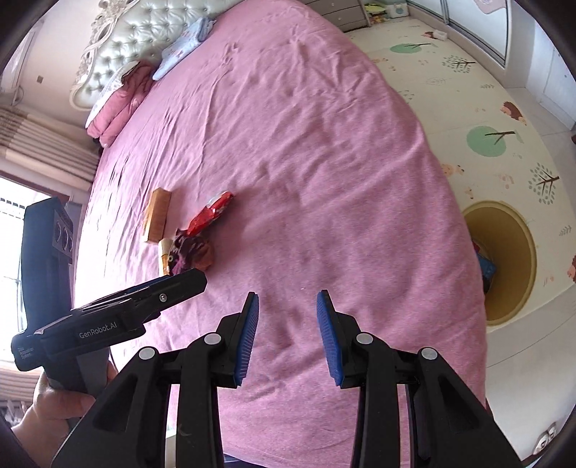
Question: Tell me how far into the scene the surface at [327, 241] sits, measured from the camera.
Options: 25.2 cm | 52.9 cm
Answer: 25.2 cm

Question: Check if the surface at [307, 185] is closer to camera than the surface at [301, 374].
Options: No | Yes
Answer: No

Question: need distance the surface at [307, 185] to the surface at [464, 313]
Options: 15.0 cm | 39.8 cm | 9.2 cm | 24.4 cm
Answer: 24.4 cm

Question: What's the camera depth reading for the surface at [131, 158]?
Options: 113.5 cm | 72.7 cm
Answer: 72.7 cm

Question: Camera distance of the surface at [367, 415]?
Options: 4.6 cm | 6.9 cm
Answer: 4.6 cm

Question: Work out how far the surface at [300, 234] is from the camera's viewpoint.
Options: 3.7 cm | 13.9 cm | 7.1 cm | 26.9 cm
Answer: 26.9 cm

